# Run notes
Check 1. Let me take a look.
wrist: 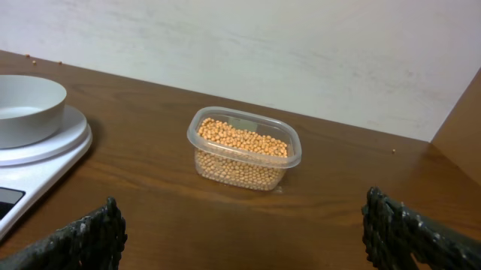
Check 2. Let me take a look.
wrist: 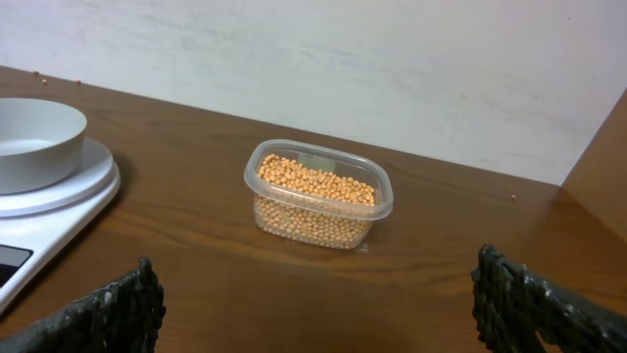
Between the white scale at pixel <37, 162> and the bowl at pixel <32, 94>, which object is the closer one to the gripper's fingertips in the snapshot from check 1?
white scale
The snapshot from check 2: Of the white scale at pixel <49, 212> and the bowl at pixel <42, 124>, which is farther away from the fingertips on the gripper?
bowl
